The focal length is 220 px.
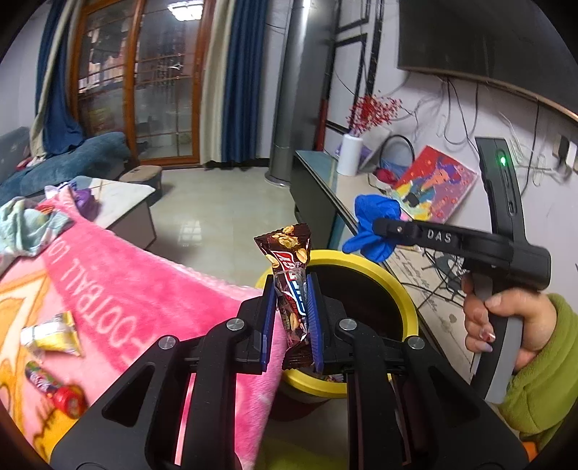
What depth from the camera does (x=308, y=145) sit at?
183.5 cm

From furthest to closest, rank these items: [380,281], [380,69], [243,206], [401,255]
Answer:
[243,206]
[380,69]
[401,255]
[380,281]

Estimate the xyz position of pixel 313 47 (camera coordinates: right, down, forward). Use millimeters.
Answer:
(192, -1422, 1300)

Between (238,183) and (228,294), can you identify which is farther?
(238,183)

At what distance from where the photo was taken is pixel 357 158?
998 millimetres

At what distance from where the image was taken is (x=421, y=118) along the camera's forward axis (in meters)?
0.781

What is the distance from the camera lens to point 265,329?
0.076 meters

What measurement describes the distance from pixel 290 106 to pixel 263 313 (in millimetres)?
1778

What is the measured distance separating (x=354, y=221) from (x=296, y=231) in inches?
24.15

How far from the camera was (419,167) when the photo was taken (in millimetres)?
787

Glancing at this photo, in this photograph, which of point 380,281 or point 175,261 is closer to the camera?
point 380,281

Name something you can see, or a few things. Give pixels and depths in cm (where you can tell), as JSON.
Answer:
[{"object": "yellow-rimmed bin", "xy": [394, 282], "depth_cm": 37.1}, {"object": "brown snack wrapper", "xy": [291, 269], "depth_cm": 11.4}, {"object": "yellow wrapper", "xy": [51, 334]}, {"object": "glove", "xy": [367, 228], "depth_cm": 23.3}, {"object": "green sleeve", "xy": [542, 354]}, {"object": "pink blanket", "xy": [119, 282], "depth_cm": 24.0}]

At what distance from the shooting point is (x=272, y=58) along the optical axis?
62.58 inches

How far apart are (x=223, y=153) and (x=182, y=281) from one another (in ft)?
6.137

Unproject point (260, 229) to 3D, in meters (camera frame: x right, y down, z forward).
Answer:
(-0.175, -0.007, 1.359)

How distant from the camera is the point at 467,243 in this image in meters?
0.114

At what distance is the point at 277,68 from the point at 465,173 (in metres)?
1.825

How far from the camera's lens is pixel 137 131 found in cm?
185.6
